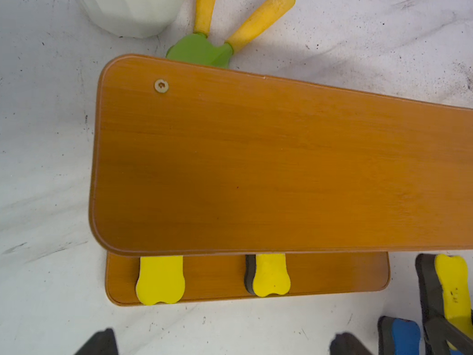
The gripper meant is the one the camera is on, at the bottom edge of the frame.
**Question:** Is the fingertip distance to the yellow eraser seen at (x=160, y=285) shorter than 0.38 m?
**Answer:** Yes

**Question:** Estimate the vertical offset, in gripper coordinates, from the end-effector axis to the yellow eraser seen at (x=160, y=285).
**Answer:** Down: 0.099 m

